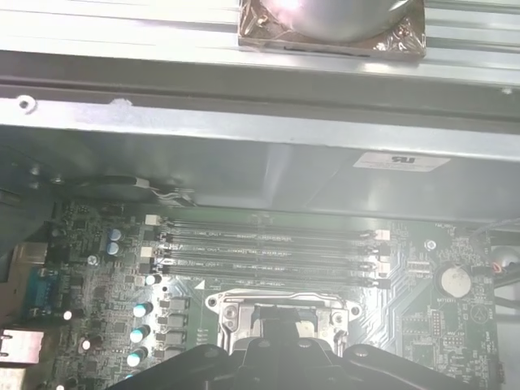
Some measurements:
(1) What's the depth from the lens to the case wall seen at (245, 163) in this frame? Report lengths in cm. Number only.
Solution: 13.8
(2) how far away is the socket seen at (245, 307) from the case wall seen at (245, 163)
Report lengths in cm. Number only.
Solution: 11.0
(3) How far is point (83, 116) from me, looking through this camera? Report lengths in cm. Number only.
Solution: 7.7
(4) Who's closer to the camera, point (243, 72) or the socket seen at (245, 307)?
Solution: point (243, 72)
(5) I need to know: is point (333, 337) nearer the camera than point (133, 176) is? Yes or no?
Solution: no
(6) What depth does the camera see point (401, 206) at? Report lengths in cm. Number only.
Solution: 19.2
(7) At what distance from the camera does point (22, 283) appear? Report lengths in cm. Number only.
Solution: 19.6
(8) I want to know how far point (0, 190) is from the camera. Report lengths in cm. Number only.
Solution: 14.1
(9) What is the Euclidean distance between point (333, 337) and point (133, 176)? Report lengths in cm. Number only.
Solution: 15.7
